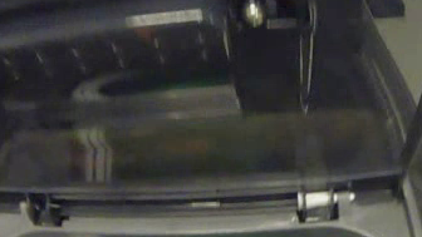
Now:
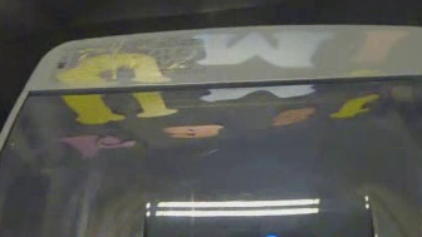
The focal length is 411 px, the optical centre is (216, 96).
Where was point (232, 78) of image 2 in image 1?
moved
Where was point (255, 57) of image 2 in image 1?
moved
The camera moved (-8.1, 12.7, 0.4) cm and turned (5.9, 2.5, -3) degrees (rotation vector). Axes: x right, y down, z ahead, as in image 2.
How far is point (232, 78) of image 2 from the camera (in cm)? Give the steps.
Match in image 1: it moved, so can't triangulate
Depth by eye ≈ 30.0 cm
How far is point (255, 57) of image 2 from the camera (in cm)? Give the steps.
Match in image 1: it moved, so can't triangulate
Depth by eye ≈ 31.1 cm
